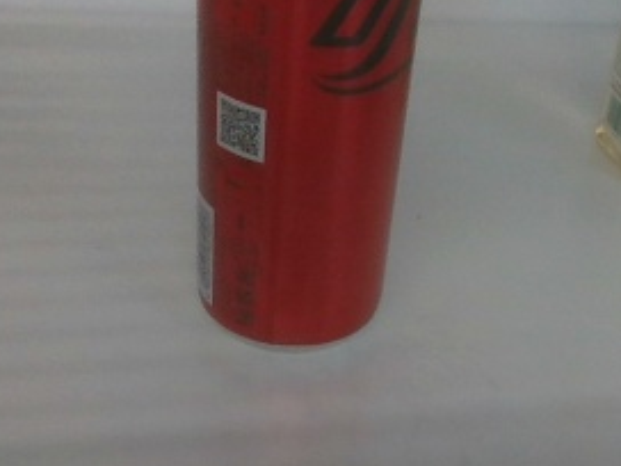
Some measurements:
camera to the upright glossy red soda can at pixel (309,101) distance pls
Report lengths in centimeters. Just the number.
25.2
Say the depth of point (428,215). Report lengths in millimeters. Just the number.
386
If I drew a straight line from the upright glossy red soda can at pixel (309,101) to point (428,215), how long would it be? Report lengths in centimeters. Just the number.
14.3
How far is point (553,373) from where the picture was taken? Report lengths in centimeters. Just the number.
31.6
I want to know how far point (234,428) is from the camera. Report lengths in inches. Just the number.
11.4
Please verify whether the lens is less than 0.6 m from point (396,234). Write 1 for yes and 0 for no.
1
